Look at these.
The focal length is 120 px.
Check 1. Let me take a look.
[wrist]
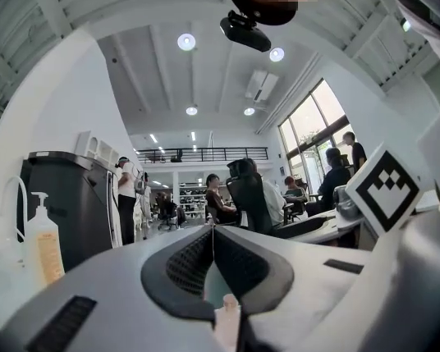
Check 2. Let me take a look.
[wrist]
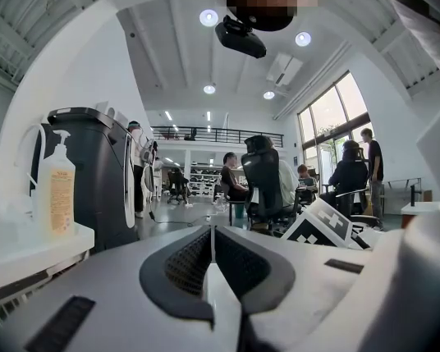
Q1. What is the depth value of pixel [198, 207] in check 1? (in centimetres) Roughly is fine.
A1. 624

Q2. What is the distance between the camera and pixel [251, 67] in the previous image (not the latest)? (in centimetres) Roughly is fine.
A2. 396

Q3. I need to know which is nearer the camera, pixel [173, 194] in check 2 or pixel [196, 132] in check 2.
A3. pixel [173, 194] in check 2

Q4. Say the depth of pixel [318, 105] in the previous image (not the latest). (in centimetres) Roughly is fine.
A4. 359

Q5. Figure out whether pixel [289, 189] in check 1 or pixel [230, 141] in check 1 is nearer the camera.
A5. pixel [289, 189] in check 1

